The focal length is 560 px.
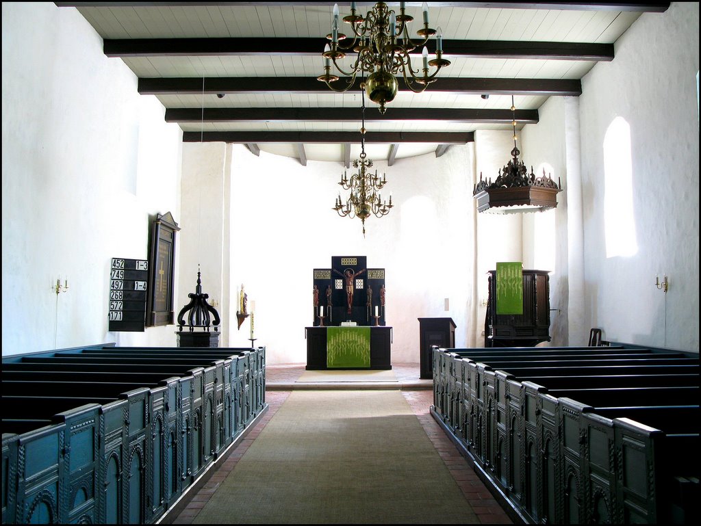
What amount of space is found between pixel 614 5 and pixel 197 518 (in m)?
6.21

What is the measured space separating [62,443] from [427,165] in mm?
12074

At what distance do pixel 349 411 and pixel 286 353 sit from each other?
20.4 ft

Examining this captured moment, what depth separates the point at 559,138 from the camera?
9234mm

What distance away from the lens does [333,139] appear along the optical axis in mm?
11391

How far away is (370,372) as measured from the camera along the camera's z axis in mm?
10875

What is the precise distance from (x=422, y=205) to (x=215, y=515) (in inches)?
425

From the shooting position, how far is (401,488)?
14.0 feet

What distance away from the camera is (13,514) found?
2.11 meters

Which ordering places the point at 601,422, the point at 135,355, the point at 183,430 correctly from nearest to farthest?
1. the point at 601,422
2. the point at 183,430
3. the point at 135,355

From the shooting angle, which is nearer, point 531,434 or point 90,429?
point 90,429

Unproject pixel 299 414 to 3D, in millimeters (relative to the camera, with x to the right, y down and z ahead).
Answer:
(-652, 1933, 7184)

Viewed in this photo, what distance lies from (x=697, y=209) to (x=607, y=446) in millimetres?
4179

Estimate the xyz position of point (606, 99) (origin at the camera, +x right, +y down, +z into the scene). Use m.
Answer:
(3.56, -2.27, 7.81)

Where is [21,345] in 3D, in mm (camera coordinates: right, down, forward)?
(-3199, 806, 5469)

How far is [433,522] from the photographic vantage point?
361 cm

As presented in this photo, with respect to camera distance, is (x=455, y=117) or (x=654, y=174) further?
(x=455, y=117)

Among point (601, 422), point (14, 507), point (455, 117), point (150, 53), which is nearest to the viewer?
point (14, 507)

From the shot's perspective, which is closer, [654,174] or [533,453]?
[533,453]

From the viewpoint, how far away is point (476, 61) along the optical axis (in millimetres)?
8102

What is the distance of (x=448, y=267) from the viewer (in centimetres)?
1305

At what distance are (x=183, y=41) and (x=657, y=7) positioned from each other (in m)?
5.63

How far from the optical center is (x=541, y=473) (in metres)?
3.29
